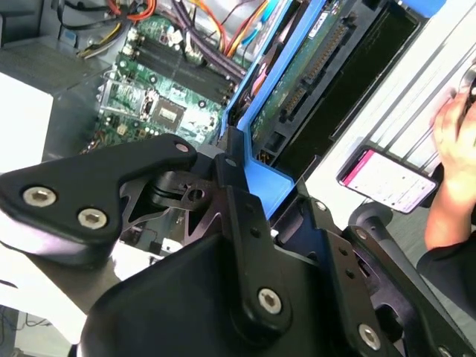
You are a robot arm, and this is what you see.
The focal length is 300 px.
Thinking about the phone, would the disk need to go farther away from the camera or closer to the camera to end up in the same spot?
Answer:
Farther
The disk stays put; if you carried the phone there, would you move it right or left across the image?
Answer:
Left
Is the phone too wide for the jaws at an opening of 17 centimeters? Reply YES or NO.
Answer:
NO
Against the disk, is the phone down or up in the picture?
Answer:
Down
